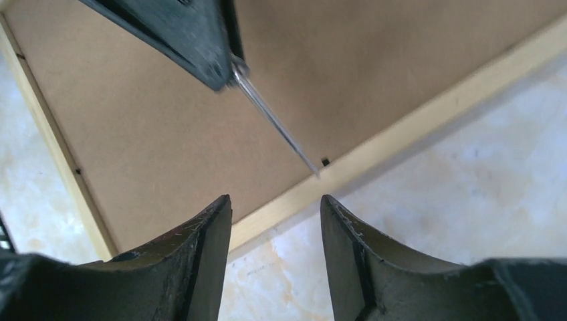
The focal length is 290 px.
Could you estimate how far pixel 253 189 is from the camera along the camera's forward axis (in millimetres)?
213

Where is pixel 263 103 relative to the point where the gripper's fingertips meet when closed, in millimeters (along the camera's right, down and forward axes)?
(-10, -62, 54)

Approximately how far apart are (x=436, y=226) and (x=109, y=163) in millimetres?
267

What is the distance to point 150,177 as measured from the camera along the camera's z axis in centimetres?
24.2

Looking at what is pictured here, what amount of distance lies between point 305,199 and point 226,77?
0.327 ft

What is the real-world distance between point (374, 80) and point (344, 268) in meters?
0.131

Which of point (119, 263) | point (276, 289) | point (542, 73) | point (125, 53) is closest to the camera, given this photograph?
point (119, 263)

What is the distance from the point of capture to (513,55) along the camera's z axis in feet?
0.536

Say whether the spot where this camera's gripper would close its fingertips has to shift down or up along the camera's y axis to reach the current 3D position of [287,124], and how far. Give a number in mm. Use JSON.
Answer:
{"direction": "up", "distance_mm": 47}

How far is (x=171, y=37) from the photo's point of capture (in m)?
0.122

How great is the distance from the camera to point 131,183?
0.249 metres

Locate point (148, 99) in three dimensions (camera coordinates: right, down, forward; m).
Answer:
(-0.114, -0.053, 0.242)

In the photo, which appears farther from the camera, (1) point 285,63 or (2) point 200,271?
(1) point 285,63

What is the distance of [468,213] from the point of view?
0.177 metres

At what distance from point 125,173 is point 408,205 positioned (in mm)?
229

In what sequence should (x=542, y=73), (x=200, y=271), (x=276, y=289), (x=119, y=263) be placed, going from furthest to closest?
(x=276, y=289), (x=542, y=73), (x=200, y=271), (x=119, y=263)

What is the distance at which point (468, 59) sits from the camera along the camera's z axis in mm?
170

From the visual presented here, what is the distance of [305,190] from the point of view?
196mm

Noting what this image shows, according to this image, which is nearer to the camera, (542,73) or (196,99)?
(542,73)

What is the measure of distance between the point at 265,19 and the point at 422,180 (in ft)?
0.512

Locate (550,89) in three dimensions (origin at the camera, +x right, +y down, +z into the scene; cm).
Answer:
(15.0, -4.1, 16.1)

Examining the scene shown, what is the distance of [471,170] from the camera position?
17.5 cm

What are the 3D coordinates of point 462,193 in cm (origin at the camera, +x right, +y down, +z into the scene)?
(11.0, 1.9, 17.7)

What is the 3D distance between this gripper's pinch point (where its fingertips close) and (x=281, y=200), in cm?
5.2

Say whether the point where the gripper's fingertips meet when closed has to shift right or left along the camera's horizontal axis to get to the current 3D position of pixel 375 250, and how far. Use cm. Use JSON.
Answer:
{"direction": "right", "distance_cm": 2.9}

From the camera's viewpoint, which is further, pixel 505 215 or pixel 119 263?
pixel 505 215

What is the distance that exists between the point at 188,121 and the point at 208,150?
0.029 m
